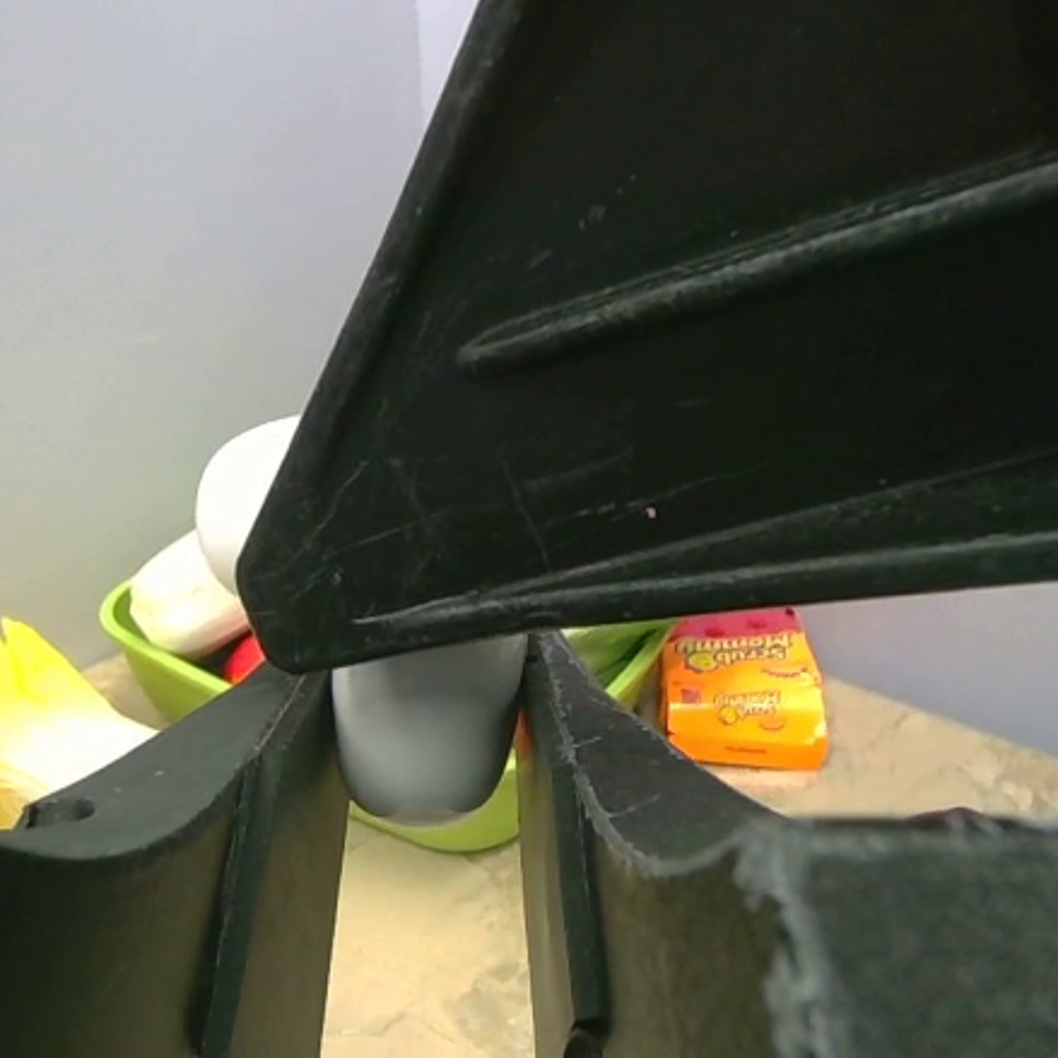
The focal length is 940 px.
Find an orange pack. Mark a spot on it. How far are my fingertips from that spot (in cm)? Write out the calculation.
Where the fingertips would meet: at (435, 642), depth ≈ 14.8 cm
Orange pack: at (743, 697), depth ≈ 61.0 cm
Ahead = object depth - fingertip depth = 61.0 - 14.8 = 46.2 cm
Right of the fingertips ≈ 17.5 cm
Down from the fingertips ≈ 11.2 cm
Distance = √(ahead² + right² + down²) = √(46.2² + 17.5² + 11.2²) = 50.7 cm
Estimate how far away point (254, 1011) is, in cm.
7.5
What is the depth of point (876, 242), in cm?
6.3
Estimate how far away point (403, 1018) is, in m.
0.435
